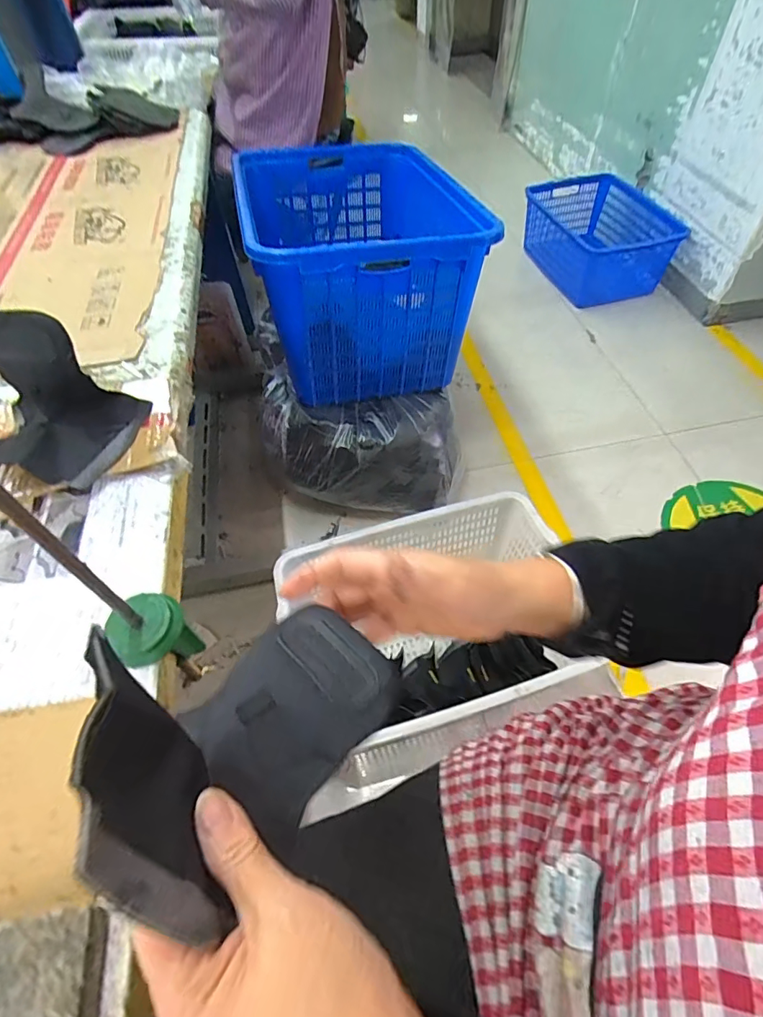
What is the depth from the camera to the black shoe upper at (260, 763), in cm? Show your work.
Edges: (81, 879), (397, 667)
Real size across the line of sight ≈ 18.4 cm
Size in pixels = √((397 − 81)² + (879 − 667)²) = 381 px
Focal length ≈ 480 px
Distance = focal length × real size / size in pixels = 480 × 18.4 / 381 = 23.2 cm
